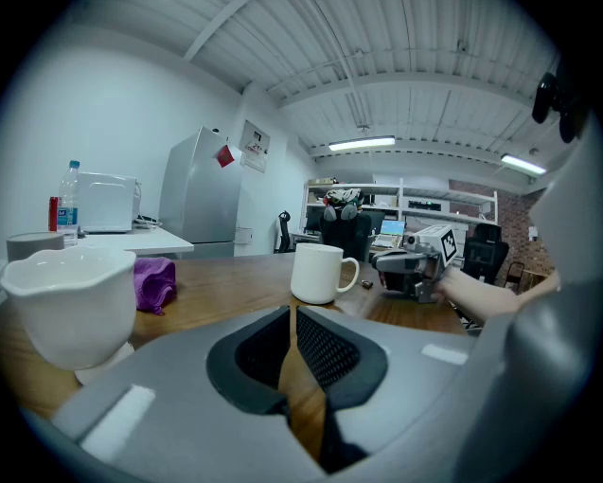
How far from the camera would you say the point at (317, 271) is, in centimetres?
22.5 cm
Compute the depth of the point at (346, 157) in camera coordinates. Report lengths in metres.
3.088 m
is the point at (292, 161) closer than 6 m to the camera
yes
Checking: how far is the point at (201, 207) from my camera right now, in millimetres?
897 mm
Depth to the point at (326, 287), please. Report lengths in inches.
9.0 in
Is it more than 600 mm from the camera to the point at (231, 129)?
yes
